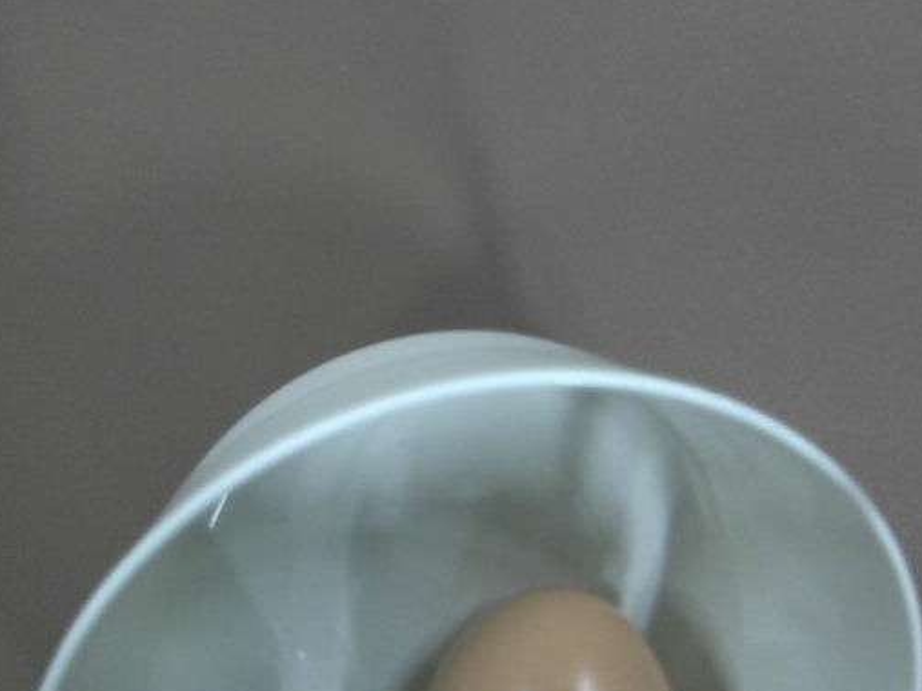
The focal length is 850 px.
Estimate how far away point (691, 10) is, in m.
0.17
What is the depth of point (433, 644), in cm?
16.9
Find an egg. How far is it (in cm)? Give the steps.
Location: (551, 653)
Edge pixels: (446, 653), (651, 653)
Apparent size = 651 - 446 = 205 px
Real size ≈ 3.7 cm
Distance from the camera = focal length · real size / apparent size = 850 · 3.7 / 205 = 15.3 cm
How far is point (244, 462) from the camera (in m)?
0.15
